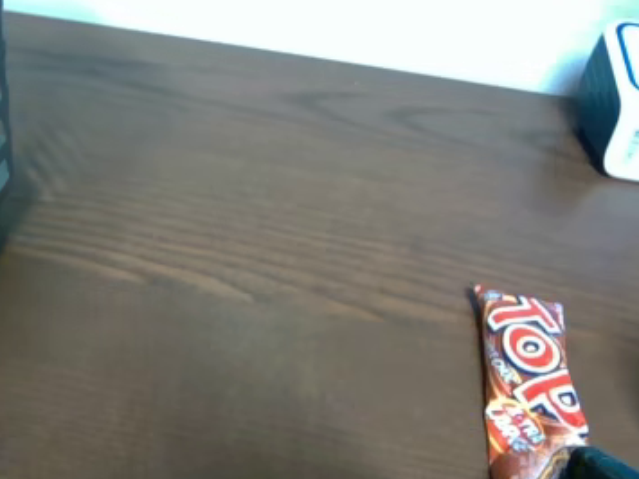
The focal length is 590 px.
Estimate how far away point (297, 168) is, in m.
0.43
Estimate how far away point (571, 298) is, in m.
0.35
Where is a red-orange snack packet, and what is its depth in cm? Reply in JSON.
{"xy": [533, 416], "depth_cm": 26.9}
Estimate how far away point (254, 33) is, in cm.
57.4
